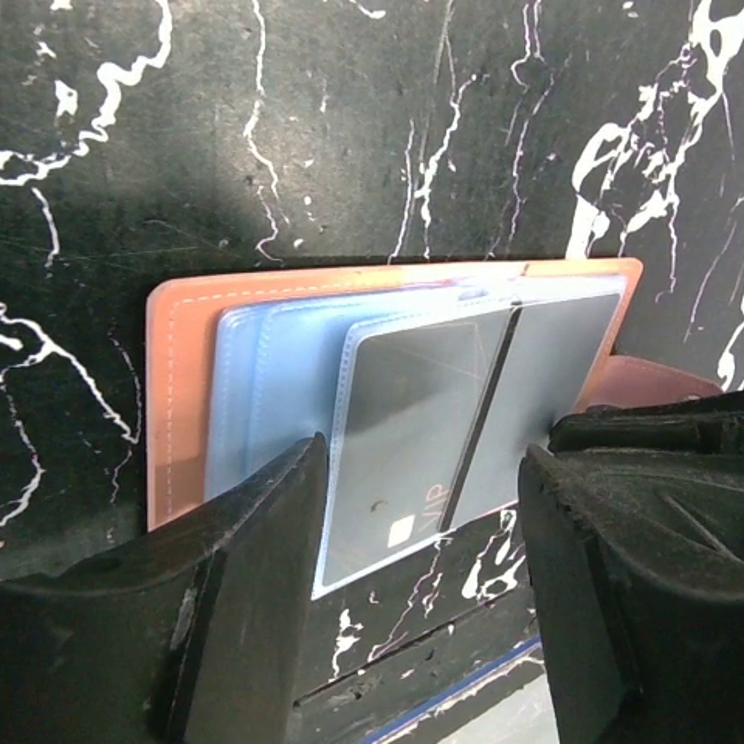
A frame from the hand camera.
jaw tips to the card holder at <416, 371> forward along the gripper's axis: 2.3 centimeters
